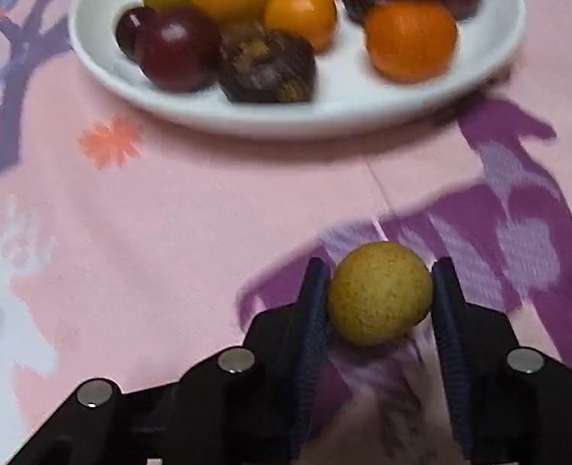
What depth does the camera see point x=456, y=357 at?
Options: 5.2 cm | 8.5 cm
8.5 cm

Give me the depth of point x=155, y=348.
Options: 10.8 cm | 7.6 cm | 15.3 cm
15.3 cm

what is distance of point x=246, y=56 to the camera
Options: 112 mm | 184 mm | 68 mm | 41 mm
184 mm

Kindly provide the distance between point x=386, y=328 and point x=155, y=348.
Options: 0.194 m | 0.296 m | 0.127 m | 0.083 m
0.083 m

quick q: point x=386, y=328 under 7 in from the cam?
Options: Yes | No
Yes

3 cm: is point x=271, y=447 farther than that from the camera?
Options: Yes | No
Yes

